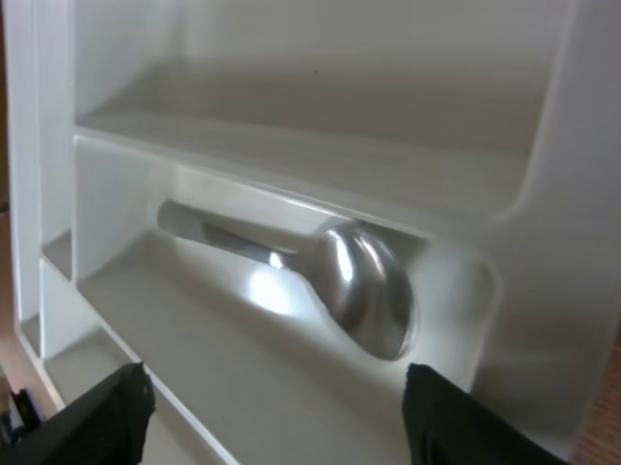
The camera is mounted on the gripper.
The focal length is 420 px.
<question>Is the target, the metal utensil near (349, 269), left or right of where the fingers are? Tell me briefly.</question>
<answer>right</answer>
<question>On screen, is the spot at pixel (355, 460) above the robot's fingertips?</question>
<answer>No.</answer>
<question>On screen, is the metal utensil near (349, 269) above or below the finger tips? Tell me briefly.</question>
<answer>In the frame, the metal utensil near (349, 269) is above the finger tips.</answer>
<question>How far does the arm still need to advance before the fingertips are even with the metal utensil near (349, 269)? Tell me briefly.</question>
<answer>0.061 m in the pointing direction.</answer>
